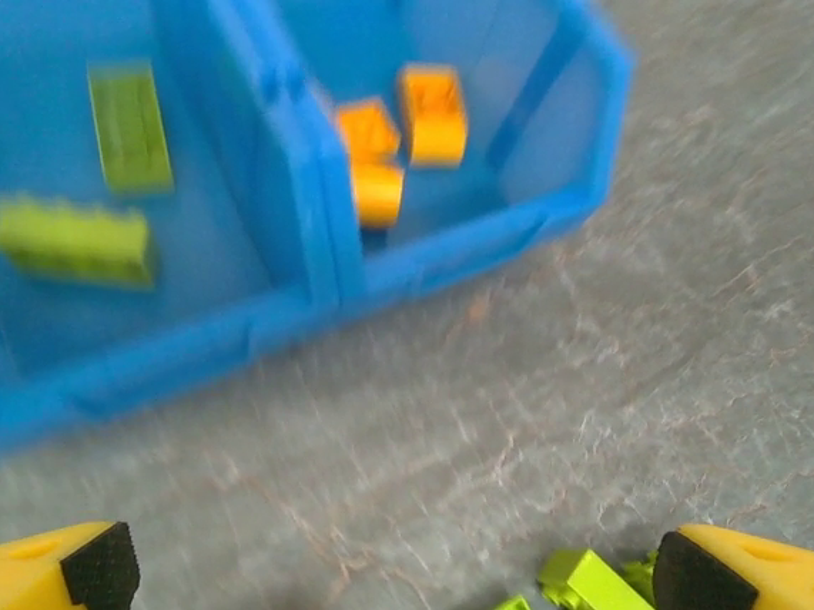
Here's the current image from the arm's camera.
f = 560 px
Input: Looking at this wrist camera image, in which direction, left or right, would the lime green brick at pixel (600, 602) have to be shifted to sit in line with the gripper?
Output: left
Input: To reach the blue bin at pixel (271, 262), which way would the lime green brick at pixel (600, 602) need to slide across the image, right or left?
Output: left
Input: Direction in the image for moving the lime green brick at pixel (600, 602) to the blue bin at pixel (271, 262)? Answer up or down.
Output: up
